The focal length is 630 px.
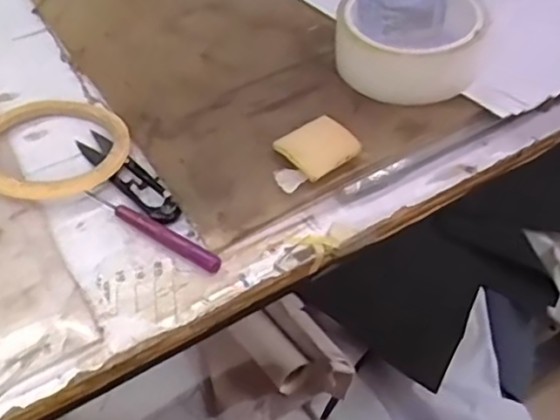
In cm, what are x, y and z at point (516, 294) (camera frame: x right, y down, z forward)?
(34.7, 12.4, 94.3)

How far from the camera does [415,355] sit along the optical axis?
0.920 meters

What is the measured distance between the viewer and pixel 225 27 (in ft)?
1.505

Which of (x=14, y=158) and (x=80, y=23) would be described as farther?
(x=80, y=23)

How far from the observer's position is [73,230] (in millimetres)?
358

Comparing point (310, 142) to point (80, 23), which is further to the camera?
point (80, 23)

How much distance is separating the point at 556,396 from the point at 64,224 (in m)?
1.051

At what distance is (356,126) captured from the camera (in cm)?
38.6

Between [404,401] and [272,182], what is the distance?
58.2cm

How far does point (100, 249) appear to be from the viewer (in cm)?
34.8

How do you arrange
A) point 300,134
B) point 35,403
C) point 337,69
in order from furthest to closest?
1. point 337,69
2. point 300,134
3. point 35,403

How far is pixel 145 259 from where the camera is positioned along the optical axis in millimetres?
342

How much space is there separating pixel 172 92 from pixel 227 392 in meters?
0.504

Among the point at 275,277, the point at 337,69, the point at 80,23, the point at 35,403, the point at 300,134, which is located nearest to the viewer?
the point at 35,403

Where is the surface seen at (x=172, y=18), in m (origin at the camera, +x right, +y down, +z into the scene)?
(-0.081, -0.144, 0.475)

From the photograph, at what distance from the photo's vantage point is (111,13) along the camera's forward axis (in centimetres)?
48.5

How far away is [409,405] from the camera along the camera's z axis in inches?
33.48

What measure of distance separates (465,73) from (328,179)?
11.7cm

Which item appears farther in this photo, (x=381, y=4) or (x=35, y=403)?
(x=381, y=4)

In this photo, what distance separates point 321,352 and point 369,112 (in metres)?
0.435

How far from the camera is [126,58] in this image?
45.1cm

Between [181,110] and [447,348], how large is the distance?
2.085 feet

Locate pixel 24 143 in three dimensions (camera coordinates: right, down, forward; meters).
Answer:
(-0.166, -0.043, 0.407)
